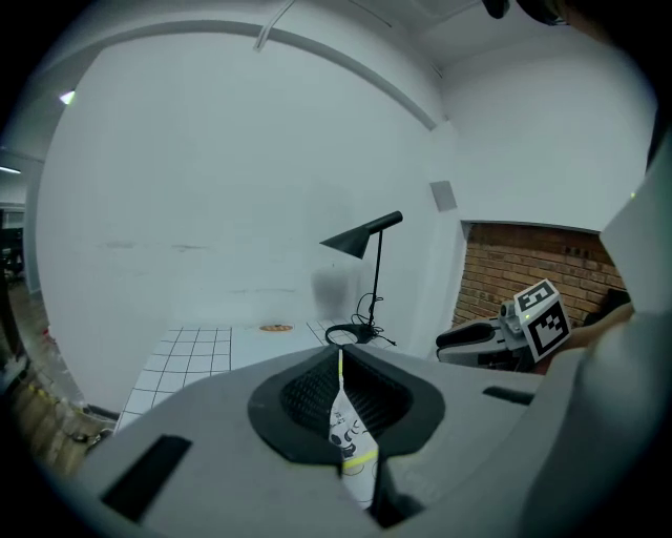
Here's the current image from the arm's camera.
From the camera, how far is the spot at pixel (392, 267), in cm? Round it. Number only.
90
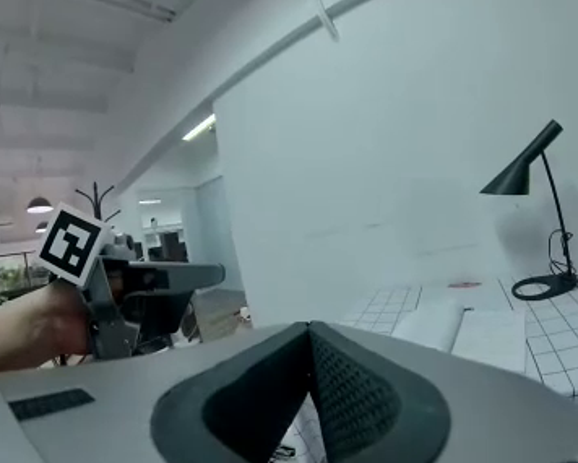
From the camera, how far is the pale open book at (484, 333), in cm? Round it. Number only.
48
